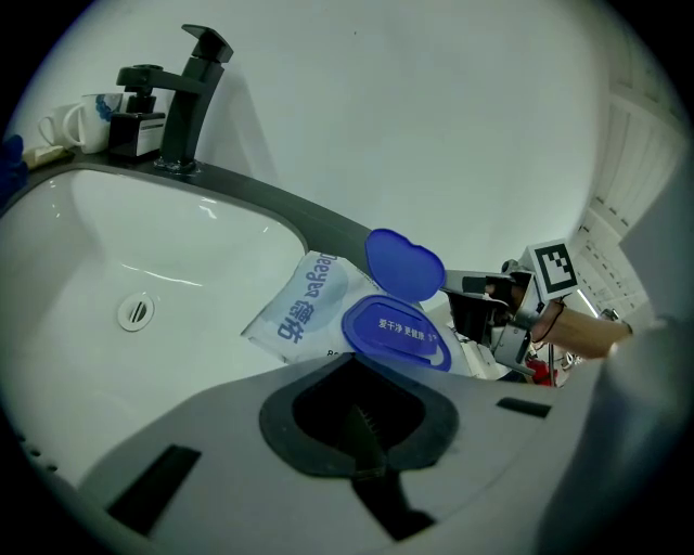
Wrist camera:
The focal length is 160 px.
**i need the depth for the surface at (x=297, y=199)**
27.0cm

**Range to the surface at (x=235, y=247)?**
19.5cm

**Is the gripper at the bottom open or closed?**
Can't tell for sure

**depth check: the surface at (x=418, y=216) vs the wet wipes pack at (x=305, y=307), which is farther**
the surface at (x=418, y=216)

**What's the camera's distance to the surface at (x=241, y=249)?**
19.7cm

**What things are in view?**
Sink, black faucet, mugs, dark bottle, wipes pack, another gripper, person's arm

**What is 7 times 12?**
7 times 12 is 84.

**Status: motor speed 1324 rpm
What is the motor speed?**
1324 rpm

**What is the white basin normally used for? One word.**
Washing

